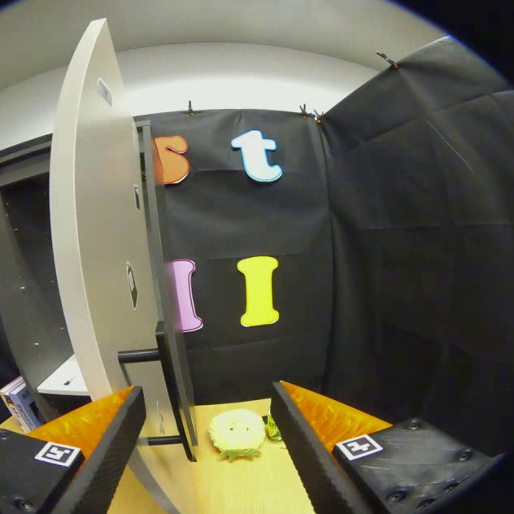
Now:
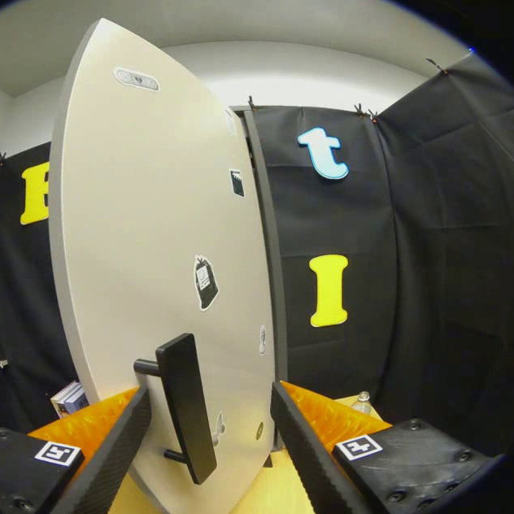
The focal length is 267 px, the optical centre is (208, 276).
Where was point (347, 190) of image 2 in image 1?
[281, 192]
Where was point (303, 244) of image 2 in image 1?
[231, 246]
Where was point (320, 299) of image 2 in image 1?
[250, 300]
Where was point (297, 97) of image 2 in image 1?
[238, 99]
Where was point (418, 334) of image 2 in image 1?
[355, 335]
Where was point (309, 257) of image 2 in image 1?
[237, 259]
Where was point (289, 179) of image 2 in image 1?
[218, 183]
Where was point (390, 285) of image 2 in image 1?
[325, 286]
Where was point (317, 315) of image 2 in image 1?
[247, 316]
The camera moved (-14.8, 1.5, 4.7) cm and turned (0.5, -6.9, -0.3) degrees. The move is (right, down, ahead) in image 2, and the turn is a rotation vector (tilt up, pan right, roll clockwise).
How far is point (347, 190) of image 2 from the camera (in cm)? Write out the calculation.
In image 1: (281, 192)
Lens distortion: too large to triangulate
Depth by eye ~ 91.5 cm
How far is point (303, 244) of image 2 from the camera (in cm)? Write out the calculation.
In image 1: (231, 246)
Lens distortion: too large to triangulate
Depth by eye ~ 95.6 cm
